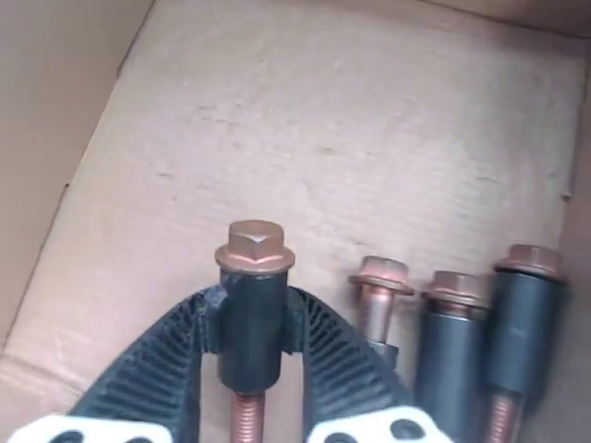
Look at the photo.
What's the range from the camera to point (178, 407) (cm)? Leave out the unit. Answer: 8.1
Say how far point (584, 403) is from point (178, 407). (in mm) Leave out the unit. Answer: 111
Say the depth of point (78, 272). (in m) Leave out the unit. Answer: 0.171
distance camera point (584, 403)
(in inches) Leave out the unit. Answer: 4.6
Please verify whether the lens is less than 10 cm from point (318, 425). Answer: Yes.
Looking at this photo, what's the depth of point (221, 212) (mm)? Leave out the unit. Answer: 171
